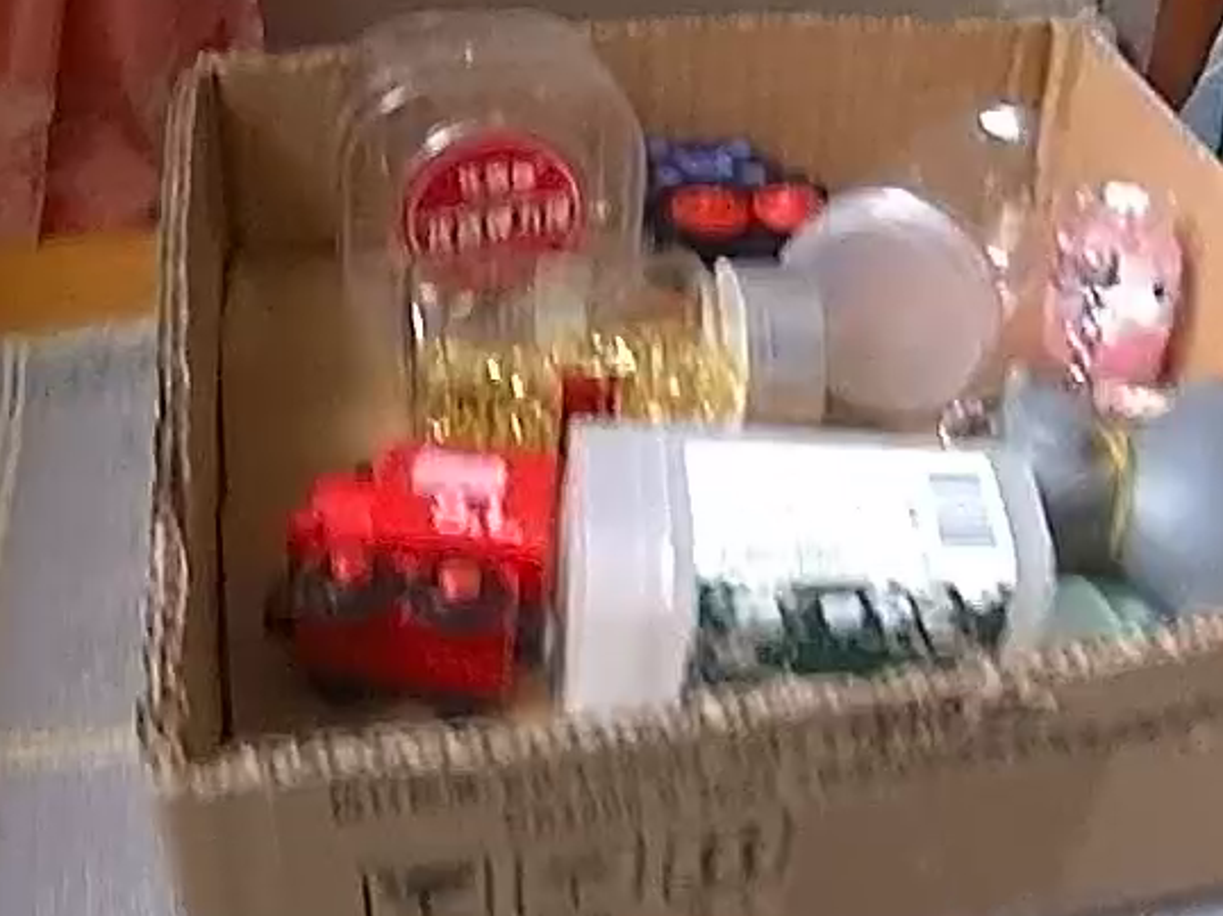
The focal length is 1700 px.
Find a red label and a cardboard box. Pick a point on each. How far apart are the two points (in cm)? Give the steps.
Red label: at (492, 192), depth ≈ 39.1 cm
Cardboard box: at (364, 880), depth ≈ 25.7 cm
Difference across the image ≈ 13.7 cm
Depth difference = 39.1 - 25.7 = 13.4 cm
Total distance = √(difference across the image² + depth difference²) = √(13.7² + 13.4²) = 19.2 cm
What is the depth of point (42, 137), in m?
0.81
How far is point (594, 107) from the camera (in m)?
0.39
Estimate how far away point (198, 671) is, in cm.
28.7
